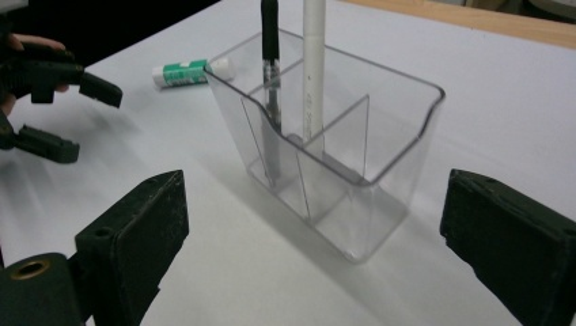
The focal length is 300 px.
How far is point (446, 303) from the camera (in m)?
0.168
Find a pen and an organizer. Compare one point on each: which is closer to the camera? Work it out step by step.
Pen: at (272, 99), depth ≈ 18.4 cm
Organizer: at (344, 185), depth ≈ 13.0 cm
Compare the depths: 13.0 < 18.4
Closer: organizer
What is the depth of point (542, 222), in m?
0.062
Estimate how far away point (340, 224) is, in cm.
16.3
